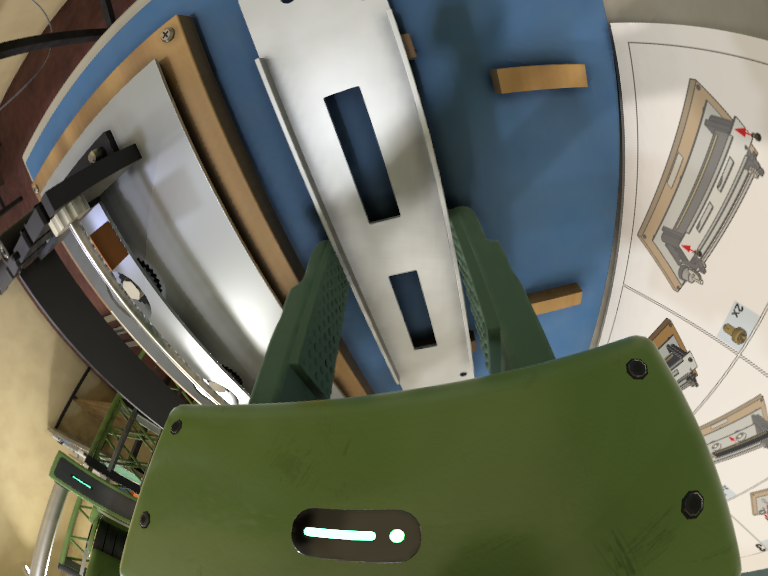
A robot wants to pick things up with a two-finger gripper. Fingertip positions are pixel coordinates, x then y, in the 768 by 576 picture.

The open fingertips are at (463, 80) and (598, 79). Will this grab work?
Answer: Yes

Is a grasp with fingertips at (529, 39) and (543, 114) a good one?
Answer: Yes

